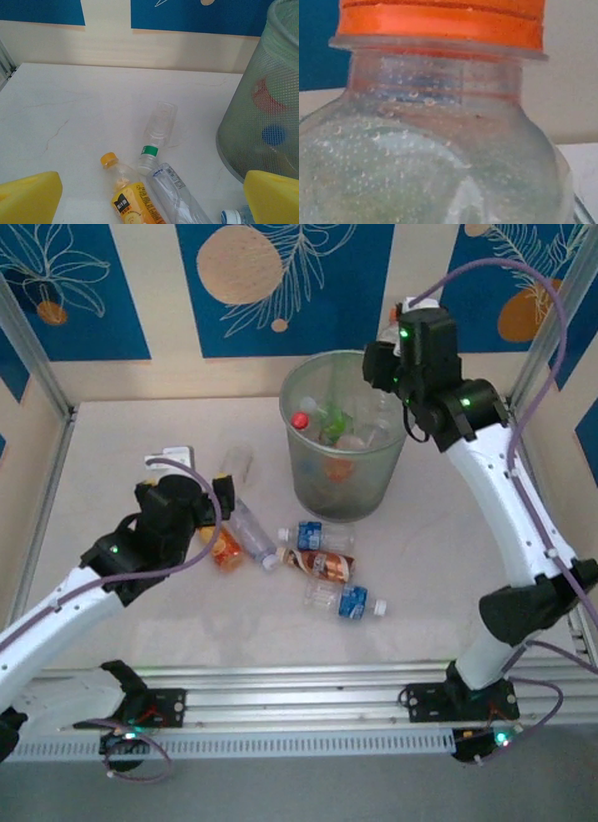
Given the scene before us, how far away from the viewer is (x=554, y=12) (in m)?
0.450

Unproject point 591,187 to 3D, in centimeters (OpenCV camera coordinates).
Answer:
(16.8, 8.9, 56.3)

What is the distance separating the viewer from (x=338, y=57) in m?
0.482

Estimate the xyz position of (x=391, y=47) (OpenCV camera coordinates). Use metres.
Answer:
(-0.009, -0.010, 0.070)

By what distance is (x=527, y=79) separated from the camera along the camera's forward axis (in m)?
0.521

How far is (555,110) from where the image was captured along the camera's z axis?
56.2cm

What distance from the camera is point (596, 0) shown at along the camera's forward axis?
1.452 feet

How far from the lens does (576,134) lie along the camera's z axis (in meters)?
0.600

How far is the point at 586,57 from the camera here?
498mm

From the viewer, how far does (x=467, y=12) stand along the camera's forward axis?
7.0 cm

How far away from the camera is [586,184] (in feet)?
1.853
